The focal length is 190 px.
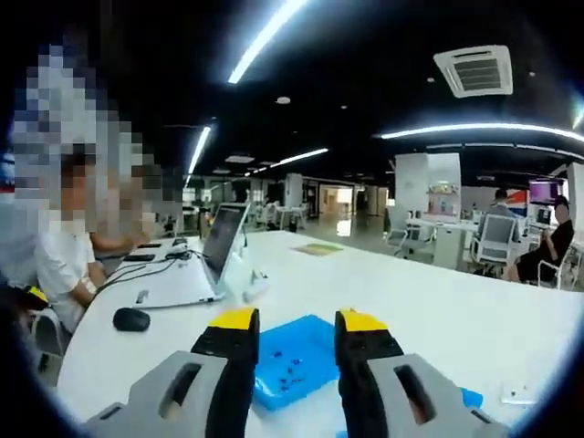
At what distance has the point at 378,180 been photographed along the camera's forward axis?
4586mm

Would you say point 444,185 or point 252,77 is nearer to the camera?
point 252,77

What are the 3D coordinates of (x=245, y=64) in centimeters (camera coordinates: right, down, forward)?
(-57.2, -175.3, 157.8)

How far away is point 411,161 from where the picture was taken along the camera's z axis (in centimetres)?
417.2

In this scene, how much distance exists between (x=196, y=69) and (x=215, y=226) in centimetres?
239.9

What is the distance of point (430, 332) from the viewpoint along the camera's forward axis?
0.911 feet

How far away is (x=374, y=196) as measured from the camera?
459.1cm

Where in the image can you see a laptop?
[205,260]

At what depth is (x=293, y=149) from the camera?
15.060 ft

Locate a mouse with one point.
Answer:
(131, 318)

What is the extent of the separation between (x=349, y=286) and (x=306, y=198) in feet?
14.316

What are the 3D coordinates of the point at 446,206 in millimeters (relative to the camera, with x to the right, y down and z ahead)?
(2750, -254, 2756)

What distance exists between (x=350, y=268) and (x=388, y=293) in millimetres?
240

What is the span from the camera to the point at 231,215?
55.0 centimetres

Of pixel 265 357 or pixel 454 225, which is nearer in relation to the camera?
pixel 265 357

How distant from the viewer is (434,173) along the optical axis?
3.009 m

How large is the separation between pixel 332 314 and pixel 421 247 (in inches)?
105.21

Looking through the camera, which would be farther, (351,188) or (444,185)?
(351,188)

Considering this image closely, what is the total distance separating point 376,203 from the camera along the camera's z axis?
461.3 centimetres
